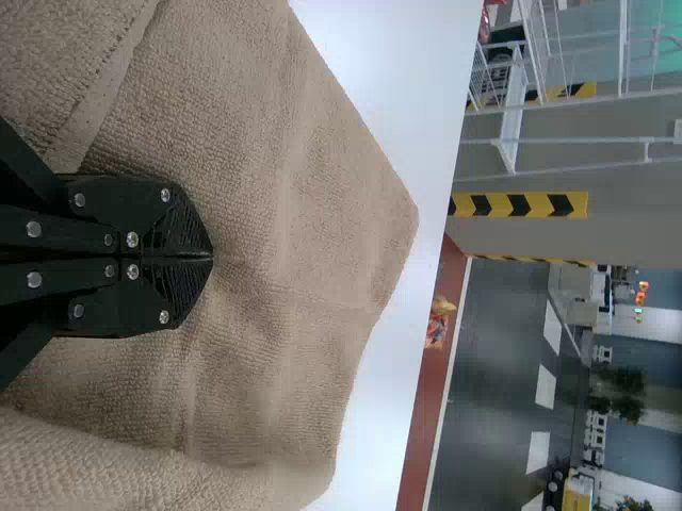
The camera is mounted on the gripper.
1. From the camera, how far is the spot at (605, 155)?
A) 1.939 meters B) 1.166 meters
A)
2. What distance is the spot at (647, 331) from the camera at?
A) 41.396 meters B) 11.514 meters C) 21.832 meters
B)
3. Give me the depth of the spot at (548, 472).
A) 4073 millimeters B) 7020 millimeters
B)
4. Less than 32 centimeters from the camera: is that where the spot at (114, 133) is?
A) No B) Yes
B)
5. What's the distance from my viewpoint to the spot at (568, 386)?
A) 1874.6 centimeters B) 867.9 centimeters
B)
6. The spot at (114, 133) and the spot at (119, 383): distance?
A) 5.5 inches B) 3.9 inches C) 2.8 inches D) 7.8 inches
B)
